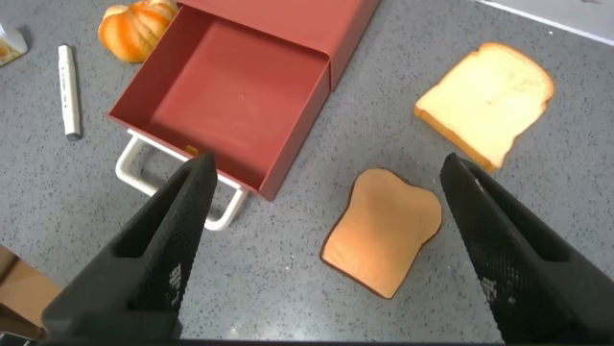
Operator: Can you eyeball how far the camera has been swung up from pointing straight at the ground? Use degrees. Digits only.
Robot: 18
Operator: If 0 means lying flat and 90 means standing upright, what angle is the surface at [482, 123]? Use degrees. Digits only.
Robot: 0
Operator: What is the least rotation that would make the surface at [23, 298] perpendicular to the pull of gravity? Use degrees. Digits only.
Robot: 16
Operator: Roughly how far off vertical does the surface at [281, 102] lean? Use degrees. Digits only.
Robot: 84
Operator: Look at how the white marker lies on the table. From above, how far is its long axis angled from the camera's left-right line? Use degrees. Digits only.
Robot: 72
